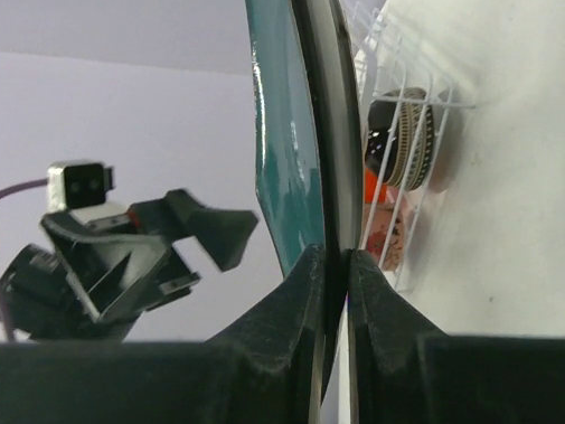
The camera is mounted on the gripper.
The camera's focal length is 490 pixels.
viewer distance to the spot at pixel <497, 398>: 3.0 cm
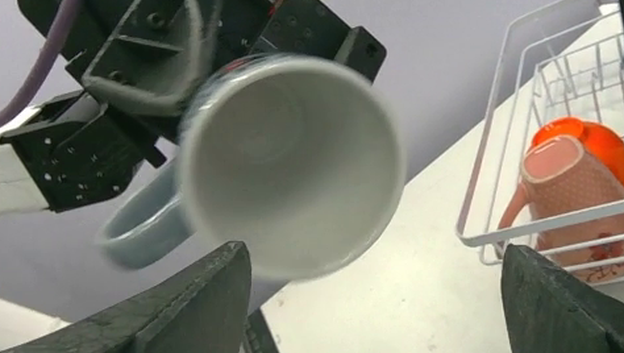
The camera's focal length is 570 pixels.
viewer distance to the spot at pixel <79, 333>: 9.1 cm
